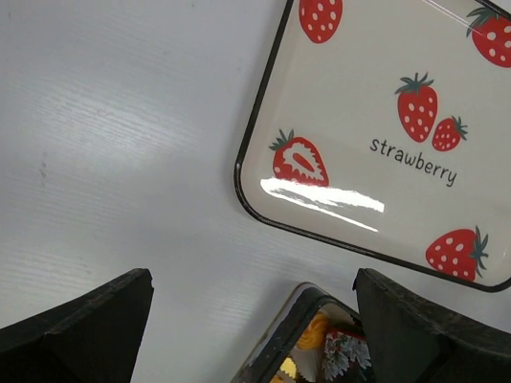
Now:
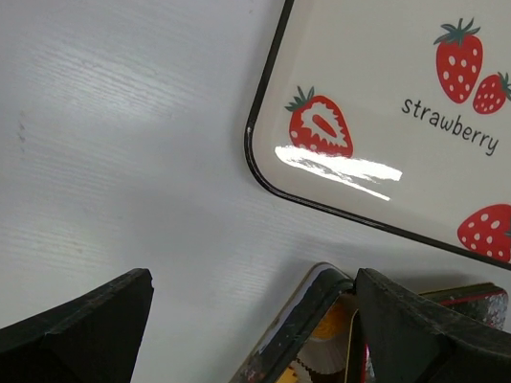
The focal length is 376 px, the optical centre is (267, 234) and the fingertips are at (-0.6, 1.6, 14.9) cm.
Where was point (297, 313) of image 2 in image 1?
[283, 327]
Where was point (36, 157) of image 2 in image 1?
[54, 190]
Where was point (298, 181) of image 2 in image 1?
[281, 210]
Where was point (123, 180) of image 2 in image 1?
[129, 210]
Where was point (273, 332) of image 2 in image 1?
[261, 346]
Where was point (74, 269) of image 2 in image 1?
[82, 289]
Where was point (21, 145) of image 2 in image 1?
[42, 179]
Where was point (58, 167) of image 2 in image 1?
[73, 198]
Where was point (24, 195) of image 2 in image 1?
[42, 223]
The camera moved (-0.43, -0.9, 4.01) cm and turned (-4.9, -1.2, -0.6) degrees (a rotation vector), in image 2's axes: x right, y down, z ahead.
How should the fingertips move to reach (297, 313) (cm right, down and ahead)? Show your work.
In image 1: (283, 327)
Lens distortion: small
Corrected for the turn = (283, 327) rotated by (4.9, 1.2, 0.6) degrees = (290, 294)
Shift in y = 294 - 313 = -19 px
Pixels from centre = 294 - 234 = 60 px
Depth = (focal length * move down - pixels from centre * move ahead) / shift = (376 * (-0.9) - 60 * 4.01) / (-19) = (-338.4 - 240.6) / (-19) = -579 / (-19) = 30.5 cm
Right of the camera = (x - centre x) * depth / focal length = (297 - 267) * 30.5 / 376 = 2.4 cm
Down from the camera = (y - centre y) * depth / focal length = (313 - 234) * 30.5 / 376 = 6.4 cm
Offset = (right, down, depth) - fingertips = (2.4, 6.4, 30.5) - (-0.6, 1.6, 14.9) = (3.0, 4.8, 15.6) cm
If I closed now, would that point be between the fingertips? no
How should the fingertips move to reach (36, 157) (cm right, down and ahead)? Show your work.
In image 1: (54, 190)
Lens distortion: small
Corrected for the turn = (54, 190) rotated by (4.9, 1.2, 0.6) degrees = (62, 155)
Shift in x = 62 - 36 = 26 px
Pixels from centre = 62 - 267 = -205 px
Depth = (focal length * move right - pixels from centre * move ahead) / shift = (376 * (-0.43) - (-205) * 4.01) / 26 = (-161.68 - (-822.05)) / 26 = 660.37 / 26 = 25.4 cm
Right of the camera ~ -15.8 cm
Down from the camera ~ -5.3 cm
Offset = (right, down, depth) - fingertips = (-15.8, -5.3, 25.4) - (-0.6, 1.6, 14.9) = (-15.2, -6.9, 10.5) cm
If I closed now, would that point be between the fingertips? no
